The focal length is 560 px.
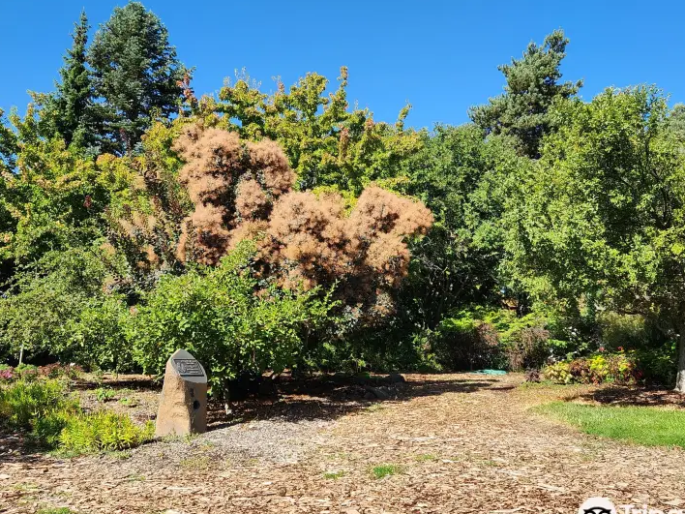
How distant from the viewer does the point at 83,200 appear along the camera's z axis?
67.3 feet

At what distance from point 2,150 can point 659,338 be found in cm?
2376

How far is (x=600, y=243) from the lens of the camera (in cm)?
956

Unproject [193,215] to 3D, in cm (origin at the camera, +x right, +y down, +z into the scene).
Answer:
(-309, -86, 1184)

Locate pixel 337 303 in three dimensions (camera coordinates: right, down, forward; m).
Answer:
(-0.10, 0.93, 11.23)

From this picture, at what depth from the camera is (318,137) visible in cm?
1837

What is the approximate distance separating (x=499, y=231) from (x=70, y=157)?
15635 mm

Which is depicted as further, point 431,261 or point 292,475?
point 431,261

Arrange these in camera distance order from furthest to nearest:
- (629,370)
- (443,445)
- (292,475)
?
(629,370), (443,445), (292,475)

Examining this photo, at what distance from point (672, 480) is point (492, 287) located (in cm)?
1714

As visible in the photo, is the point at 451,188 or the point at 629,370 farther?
the point at 451,188

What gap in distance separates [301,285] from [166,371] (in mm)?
3710

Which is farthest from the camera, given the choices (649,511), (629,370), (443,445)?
(629,370)

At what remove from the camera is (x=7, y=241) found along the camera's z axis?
18.4m

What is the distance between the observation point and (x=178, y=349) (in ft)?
28.0

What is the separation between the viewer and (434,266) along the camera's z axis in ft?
69.0

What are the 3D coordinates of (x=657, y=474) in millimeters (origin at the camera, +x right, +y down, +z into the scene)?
(3185, 2201, 5540)

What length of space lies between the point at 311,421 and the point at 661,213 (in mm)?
8053

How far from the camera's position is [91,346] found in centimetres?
1088

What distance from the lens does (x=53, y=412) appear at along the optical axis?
8.47m

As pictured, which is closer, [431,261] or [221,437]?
[221,437]

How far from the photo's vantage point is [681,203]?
423 inches

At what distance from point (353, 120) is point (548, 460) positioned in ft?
47.5
